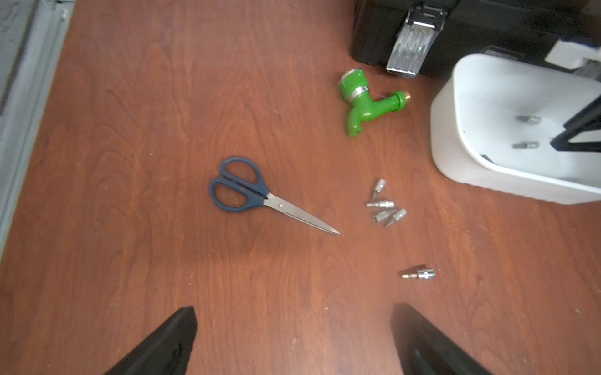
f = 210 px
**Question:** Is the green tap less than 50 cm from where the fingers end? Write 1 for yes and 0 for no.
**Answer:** 1

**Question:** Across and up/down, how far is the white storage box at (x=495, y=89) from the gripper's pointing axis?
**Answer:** right 30.9 cm, then up 7.5 cm

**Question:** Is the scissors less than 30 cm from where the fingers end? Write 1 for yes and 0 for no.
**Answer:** 1

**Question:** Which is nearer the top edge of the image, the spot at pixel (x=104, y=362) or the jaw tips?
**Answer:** the jaw tips

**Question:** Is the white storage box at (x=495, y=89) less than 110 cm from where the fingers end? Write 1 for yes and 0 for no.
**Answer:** 1

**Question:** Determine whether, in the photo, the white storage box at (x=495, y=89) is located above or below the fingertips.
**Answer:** above

